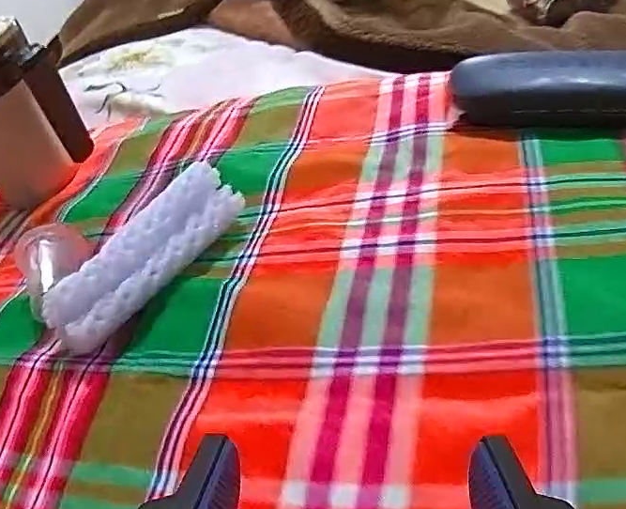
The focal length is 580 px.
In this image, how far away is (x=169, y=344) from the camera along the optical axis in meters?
0.25

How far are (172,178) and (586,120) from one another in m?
0.25

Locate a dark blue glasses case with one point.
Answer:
[578, 84]

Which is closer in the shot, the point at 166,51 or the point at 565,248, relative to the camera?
the point at 565,248

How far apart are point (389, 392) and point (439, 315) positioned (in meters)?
0.04

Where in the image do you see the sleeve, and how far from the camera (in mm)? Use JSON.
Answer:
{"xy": [142, 254], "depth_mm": 260}

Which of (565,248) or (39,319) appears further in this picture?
(39,319)

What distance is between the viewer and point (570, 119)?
283 mm

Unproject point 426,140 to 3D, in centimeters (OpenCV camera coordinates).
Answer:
(6.2, -6.3, 31.1)

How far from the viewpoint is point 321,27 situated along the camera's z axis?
24.13 inches

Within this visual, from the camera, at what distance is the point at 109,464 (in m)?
0.21

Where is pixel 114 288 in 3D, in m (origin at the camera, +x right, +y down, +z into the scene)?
(-0.090, 0.014, 0.252)

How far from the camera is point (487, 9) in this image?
2.000 ft

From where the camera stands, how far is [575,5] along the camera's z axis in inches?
22.34

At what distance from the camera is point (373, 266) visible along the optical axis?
248mm

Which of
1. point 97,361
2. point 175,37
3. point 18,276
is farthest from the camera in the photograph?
point 175,37

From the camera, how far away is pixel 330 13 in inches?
24.27

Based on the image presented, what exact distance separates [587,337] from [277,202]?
17.6 cm

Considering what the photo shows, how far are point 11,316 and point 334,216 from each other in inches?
7.52
